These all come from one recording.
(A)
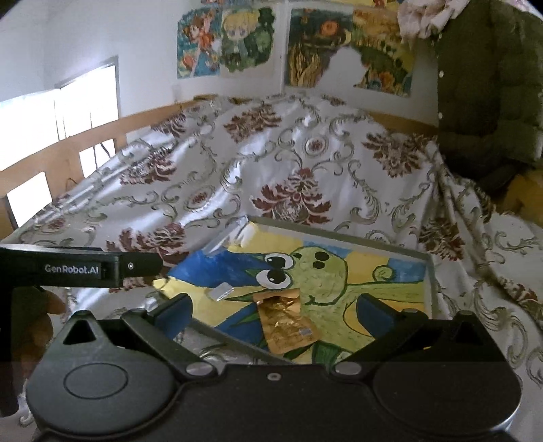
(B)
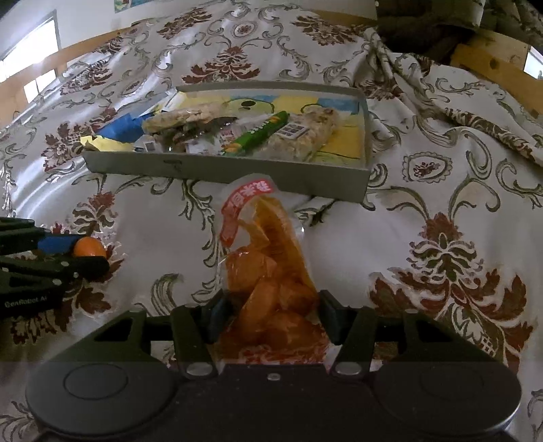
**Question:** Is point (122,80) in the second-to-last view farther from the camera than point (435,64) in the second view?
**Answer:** yep

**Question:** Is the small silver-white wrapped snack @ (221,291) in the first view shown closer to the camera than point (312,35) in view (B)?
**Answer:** yep

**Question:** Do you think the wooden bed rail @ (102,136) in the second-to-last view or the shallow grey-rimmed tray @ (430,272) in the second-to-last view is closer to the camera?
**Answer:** the shallow grey-rimmed tray

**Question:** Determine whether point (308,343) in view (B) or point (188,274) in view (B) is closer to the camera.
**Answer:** point (308,343) in view (B)

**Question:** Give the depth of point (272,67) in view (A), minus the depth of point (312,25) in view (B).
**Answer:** 0.444 metres

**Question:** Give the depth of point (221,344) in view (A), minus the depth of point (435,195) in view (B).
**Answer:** 0.075 metres

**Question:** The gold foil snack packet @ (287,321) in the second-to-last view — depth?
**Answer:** ~0.304 metres

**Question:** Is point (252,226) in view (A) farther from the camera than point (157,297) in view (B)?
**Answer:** yep

